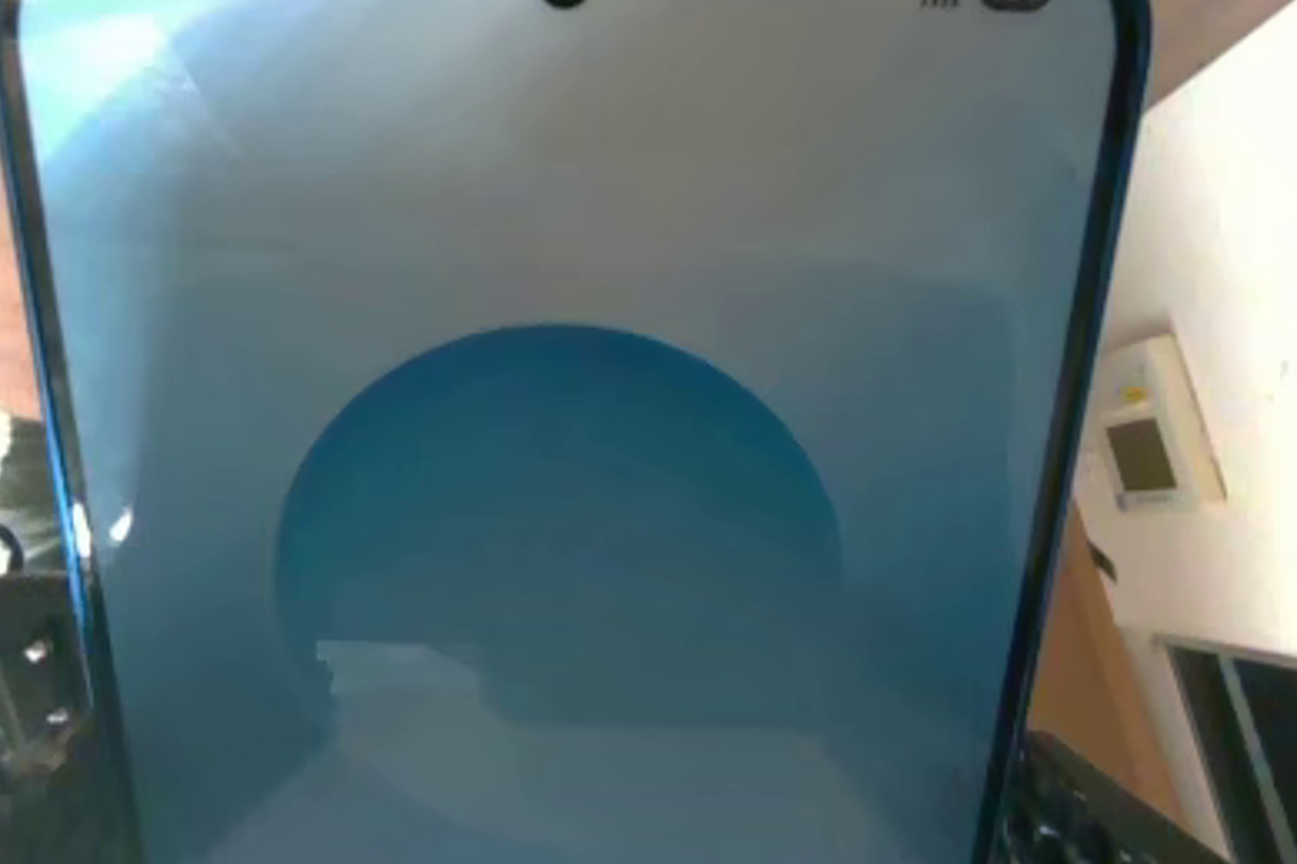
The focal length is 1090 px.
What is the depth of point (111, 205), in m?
0.07
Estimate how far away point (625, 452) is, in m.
0.08
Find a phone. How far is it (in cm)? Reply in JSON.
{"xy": [568, 201], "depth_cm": 7.5}
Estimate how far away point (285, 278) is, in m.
0.08
